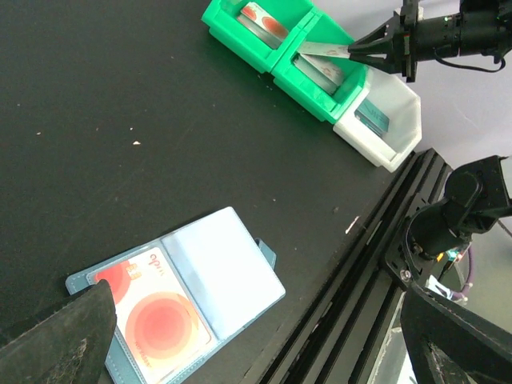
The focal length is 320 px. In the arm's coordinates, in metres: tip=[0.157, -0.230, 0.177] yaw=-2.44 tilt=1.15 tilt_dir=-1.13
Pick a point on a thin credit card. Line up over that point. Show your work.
Thin credit card: at (162, 328)
Where the gripper would land: (139, 367)
Offset right in the picture ≈ 0.011 m
Offset up in the picture ≈ 0.026 m
Picture right, in the arm's axes = (cos(yaw), sin(yaw)) = (cos(-2.44), sin(-2.44)) = (-0.764, -0.645)
Picture up, in the arm's axes = (-sin(yaw), cos(yaw)) = (0.645, -0.764)
Move = offset right × picture right + offset up × picture up = 0.011 × (-0.764, -0.645) + 0.026 × (0.645, -0.764) = (0.008, -0.027) m
New position = tip + move = (0.157, -0.230) + (0.008, -0.027) = (0.165, -0.257) m
Length of the move = √(0.008² + (-0.027)²) = 0.028 m
Lined up to begin with (within 0.02 m)? 0.028 ≥ 0.02, so no
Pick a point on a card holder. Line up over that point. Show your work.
Card holder: at (222, 271)
Where the gripper would land: (139, 367)
Offset right in the picture ≈ 0.053 m
Offset up in the picture ≈ 0.076 m
Picture right, in the arm's axes = (cos(yaw), sin(yaw)) = (cos(-2.44), sin(-2.44)) = (-0.764, -0.645)
Picture up, in the arm's axes = (-sin(yaw), cos(yaw)) = (0.645, -0.764)
Move = offset right × picture right + offset up × picture up = 0.053 × (-0.764, -0.645) + 0.076 × (0.645, -0.764) = (0.009, -0.092) m
New position = tip + move = (0.157, -0.230) + (0.009, -0.092) = (0.166, -0.322) m
Length of the move = √(0.009² + (-0.092)²) = 0.092 m
Lined up to begin with (within 0.02 m)? 0.092 ≥ 0.02, so no
